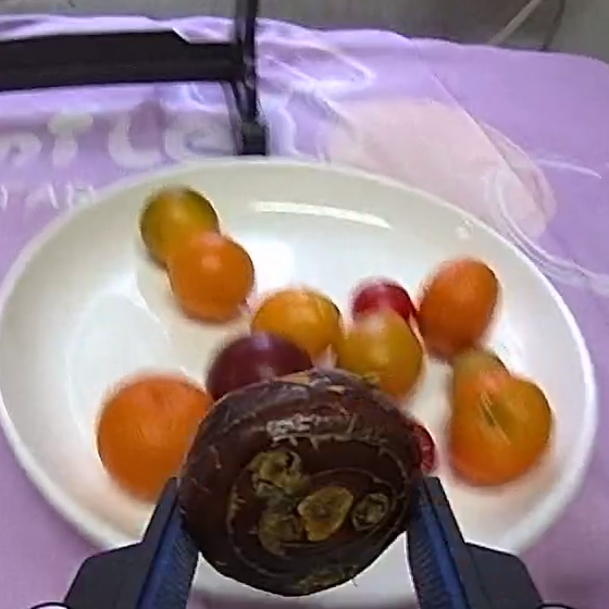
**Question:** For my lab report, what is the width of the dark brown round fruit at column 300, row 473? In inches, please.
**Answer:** About 1.6 inches.

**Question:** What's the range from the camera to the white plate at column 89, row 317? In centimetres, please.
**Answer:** Depth: 29.4 centimetres.

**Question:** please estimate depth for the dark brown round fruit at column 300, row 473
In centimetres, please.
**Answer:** The depth is 10.2 centimetres.

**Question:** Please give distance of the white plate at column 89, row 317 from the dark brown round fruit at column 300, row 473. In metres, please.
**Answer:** About 0.217 metres apart.

